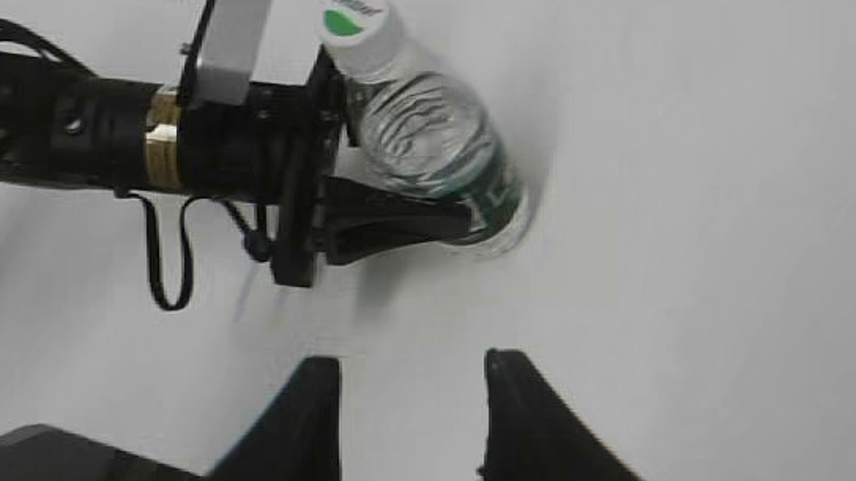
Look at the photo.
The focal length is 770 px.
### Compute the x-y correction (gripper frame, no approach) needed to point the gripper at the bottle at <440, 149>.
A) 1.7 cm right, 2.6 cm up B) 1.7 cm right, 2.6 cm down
B) 1.7 cm right, 2.6 cm down

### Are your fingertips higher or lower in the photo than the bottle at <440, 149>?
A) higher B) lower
B) lower

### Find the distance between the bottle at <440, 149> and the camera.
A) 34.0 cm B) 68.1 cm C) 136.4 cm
A) 34.0 cm

